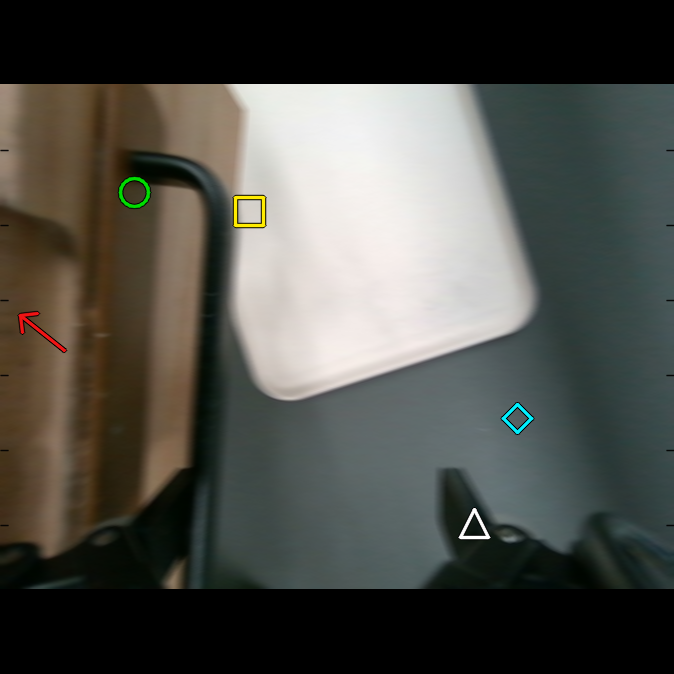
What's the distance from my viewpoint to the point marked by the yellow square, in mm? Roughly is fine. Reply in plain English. The camera is separated from the point marked by the yellow square by 397 mm.
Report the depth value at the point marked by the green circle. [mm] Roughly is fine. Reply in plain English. The point marked by the green circle sits 138 mm from the camera.
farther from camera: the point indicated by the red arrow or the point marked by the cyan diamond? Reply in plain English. Of the point indicated by the red arrow and the point marked by the cyan diamond, the one sitting further away is the point marked by the cyan diamond.
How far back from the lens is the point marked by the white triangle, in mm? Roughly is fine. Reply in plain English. From where the picture was taken, the point marked by the white triangle is about 105 mm away.
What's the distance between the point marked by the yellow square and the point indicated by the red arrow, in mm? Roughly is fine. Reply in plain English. The actual distance between the point marked by the yellow square and the point indicated by the red arrow is close to 313 mm.
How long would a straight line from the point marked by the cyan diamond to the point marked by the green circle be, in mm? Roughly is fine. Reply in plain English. The 3D distance between the point marked by the cyan diamond and the point marked by the green circle comes to 378 mm.
